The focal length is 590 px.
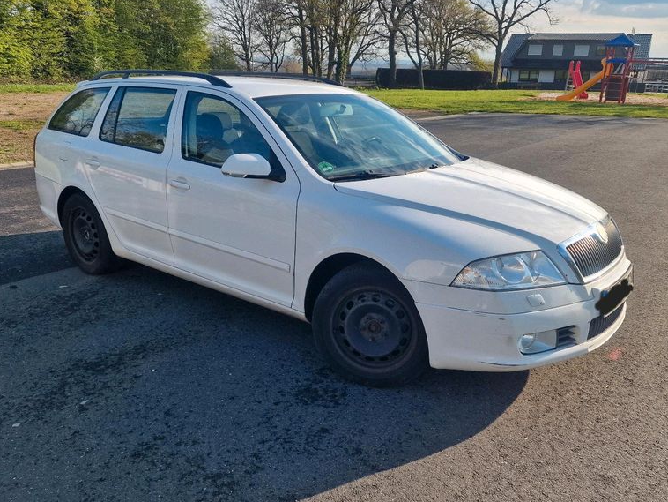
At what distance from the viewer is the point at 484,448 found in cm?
292

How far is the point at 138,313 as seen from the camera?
14.9ft

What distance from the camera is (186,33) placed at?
45.9 meters

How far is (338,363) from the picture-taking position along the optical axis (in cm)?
356

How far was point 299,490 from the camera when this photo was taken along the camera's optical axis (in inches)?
104

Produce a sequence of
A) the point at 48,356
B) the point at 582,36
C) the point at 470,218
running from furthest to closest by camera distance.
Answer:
the point at 582,36, the point at 48,356, the point at 470,218

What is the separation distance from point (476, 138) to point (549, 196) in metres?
11.9

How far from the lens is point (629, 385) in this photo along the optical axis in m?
3.48

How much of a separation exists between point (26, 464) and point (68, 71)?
34.5 meters

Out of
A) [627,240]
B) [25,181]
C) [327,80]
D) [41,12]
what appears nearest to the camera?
[327,80]

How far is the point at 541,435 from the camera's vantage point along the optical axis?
9.92 feet

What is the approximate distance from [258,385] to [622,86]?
3167cm

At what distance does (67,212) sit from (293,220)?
281 cm

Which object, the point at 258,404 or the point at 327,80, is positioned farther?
the point at 327,80

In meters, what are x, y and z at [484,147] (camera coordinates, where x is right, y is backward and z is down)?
(3.45, -13.46, -2.37)

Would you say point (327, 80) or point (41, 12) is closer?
point (327, 80)

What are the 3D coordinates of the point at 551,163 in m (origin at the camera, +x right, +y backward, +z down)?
(4.25, -11.40, -1.71)

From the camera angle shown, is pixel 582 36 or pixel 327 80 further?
pixel 582 36

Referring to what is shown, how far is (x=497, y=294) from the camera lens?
9.78ft

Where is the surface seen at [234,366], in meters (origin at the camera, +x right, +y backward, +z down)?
(-0.62, -3.74, 0.72)

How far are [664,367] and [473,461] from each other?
5.53ft

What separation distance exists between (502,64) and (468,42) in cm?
751

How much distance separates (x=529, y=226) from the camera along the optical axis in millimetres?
3231
